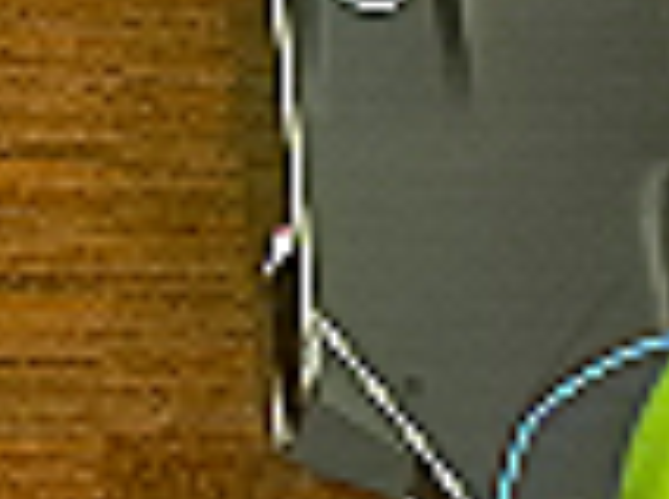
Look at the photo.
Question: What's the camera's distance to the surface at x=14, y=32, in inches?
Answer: Approx. 29.7 in

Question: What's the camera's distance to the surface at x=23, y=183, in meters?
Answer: Approx. 0.748 m

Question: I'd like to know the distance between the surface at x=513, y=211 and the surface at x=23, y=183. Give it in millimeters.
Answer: Approx. 459 mm

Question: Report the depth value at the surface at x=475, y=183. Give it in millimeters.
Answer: Approx. 456 mm

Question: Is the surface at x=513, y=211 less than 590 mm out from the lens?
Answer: Yes

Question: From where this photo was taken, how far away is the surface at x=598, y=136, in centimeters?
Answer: Approx. 46.7 cm

